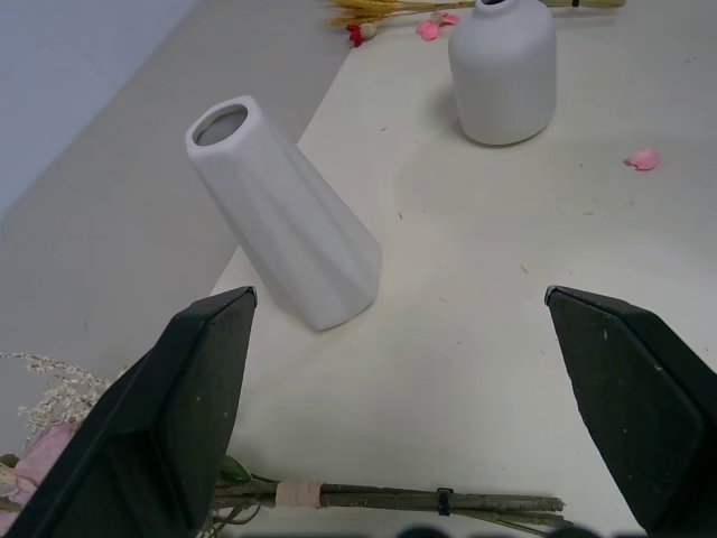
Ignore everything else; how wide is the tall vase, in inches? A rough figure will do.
2

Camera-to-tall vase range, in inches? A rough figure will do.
9

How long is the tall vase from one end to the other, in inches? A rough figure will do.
6

